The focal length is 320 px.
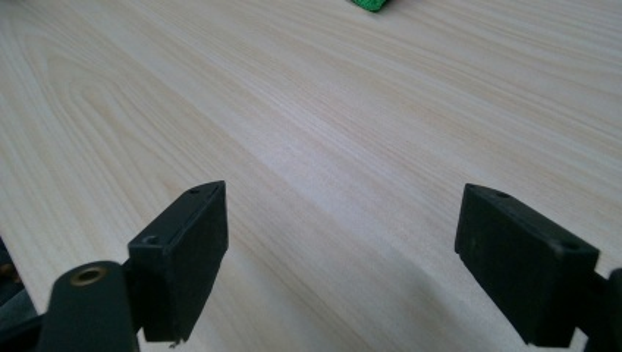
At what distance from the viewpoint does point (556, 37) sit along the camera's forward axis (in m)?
0.18

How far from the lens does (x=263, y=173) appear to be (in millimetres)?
151

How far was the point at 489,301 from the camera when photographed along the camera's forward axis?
112 mm

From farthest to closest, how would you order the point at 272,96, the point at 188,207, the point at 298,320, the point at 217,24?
the point at 217,24
the point at 272,96
the point at 298,320
the point at 188,207

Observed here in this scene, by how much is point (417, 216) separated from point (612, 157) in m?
0.09

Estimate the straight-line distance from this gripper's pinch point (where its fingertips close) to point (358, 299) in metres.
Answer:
0.04

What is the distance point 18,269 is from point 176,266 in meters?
0.12

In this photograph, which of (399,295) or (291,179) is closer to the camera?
(399,295)

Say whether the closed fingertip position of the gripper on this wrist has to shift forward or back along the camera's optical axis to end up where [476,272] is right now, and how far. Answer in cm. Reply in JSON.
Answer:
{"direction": "back", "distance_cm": 2.5}

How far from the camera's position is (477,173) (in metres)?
0.14

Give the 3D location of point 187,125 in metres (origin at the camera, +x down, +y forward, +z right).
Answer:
(-0.027, 0.173, -0.067)

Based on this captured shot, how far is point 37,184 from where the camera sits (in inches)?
6.30

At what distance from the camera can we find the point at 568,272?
61 millimetres

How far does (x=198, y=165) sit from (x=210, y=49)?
0.09 meters

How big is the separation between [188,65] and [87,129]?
0.07 meters

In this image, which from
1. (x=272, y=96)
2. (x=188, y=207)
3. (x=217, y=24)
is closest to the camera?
(x=188, y=207)

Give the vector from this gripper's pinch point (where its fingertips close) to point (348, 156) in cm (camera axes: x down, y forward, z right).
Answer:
(-1.6, 3.9, 0.9)

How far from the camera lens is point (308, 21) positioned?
216mm

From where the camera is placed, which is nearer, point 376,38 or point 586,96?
point 586,96

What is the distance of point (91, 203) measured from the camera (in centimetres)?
15.1

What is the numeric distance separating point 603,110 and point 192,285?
19.4 centimetres

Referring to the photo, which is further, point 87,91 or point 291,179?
point 87,91

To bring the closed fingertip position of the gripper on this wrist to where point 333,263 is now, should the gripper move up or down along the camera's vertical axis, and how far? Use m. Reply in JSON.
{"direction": "down", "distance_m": 0.028}

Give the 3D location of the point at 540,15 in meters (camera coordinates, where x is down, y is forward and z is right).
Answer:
(-0.100, 0.196, 0.143)

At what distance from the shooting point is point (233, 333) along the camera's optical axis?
114mm

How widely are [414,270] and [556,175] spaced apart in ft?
0.26

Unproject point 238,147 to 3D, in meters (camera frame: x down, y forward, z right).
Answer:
(-0.014, 0.161, -0.036)
